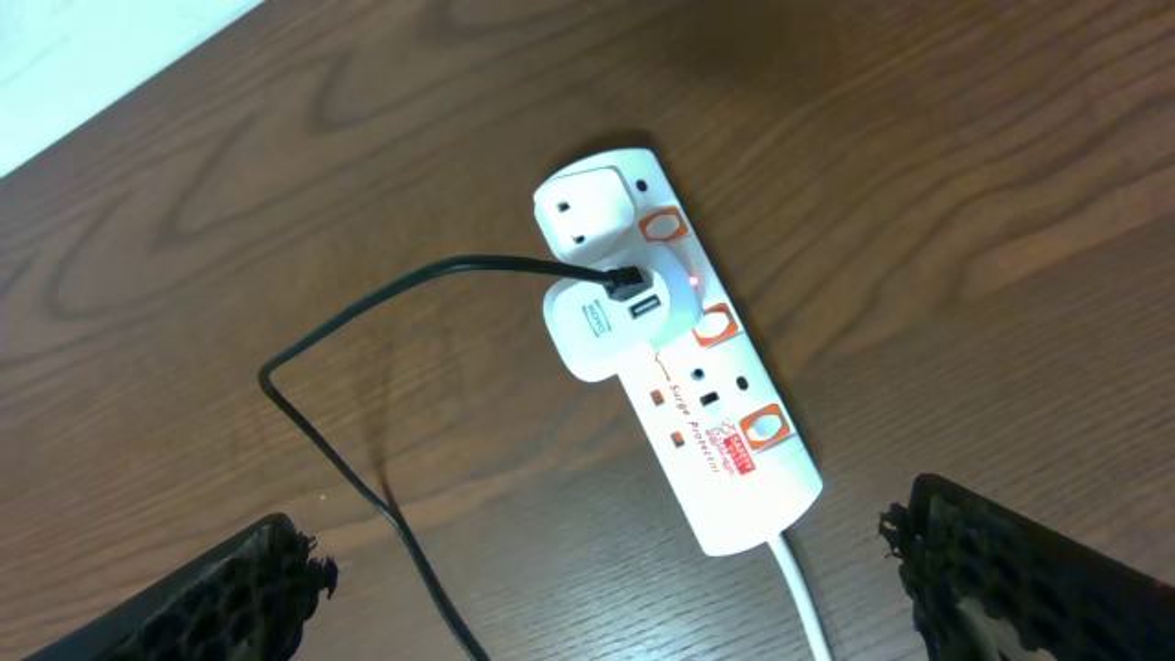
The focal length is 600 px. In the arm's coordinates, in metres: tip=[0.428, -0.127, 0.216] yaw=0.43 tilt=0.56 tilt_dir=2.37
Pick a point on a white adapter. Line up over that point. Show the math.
White adapter: at (680, 355)
Spot straight below the gripper: (674, 434)
Gap right in the picture ≈ 0.004 m
Gap up in the picture ≈ 0.039 m
Picture right, in the arm's axes = (cos(yaw), sin(yaw)) = (cos(0.43), sin(0.43)) = (0.909, 0.417)
Picture up, in the arm's axes = (-sin(yaw), cos(yaw)) = (-0.417, 0.909)
Move = gap right × picture right + gap up × picture up = 0.004 × (0.909, 0.417) + 0.039 × (-0.417, 0.909) = (-0.013, 0.037) m
Goal = tip + move = (0.428, -0.127) + (-0.013, 0.037) = (0.415, -0.090) m
Length of the move = √((-0.013)² + 0.037²) = 0.039 m
Already lined up (within 0.02 m)? 0.039 ≥ 0.02, so no
